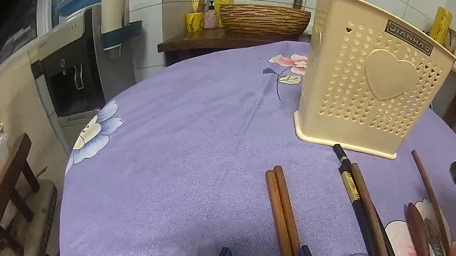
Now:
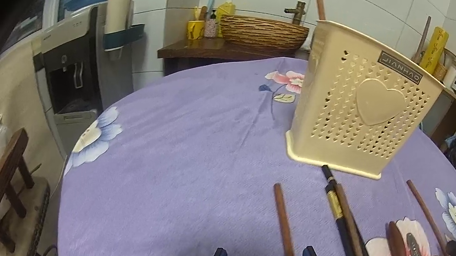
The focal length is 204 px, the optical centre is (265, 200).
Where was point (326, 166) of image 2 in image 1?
[338, 145]
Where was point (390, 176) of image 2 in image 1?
[405, 156]
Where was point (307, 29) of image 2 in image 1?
[308, 13]
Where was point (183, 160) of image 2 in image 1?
[184, 147]
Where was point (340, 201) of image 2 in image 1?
[355, 182]
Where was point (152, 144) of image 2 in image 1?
[152, 134]
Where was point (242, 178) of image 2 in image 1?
[248, 161]
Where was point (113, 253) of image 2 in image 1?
[113, 249]
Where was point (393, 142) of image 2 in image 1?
[407, 118]
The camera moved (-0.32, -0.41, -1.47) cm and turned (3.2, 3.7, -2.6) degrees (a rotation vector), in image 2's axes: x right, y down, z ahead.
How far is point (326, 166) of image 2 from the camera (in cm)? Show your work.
In image 1: (338, 145)
Lens distortion: too large to triangulate
Depth ≈ 22.2 cm
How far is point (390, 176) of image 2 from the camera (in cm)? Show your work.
In image 1: (405, 156)
Lens distortion: too large to triangulate
Depth ≈ 25.4 cm
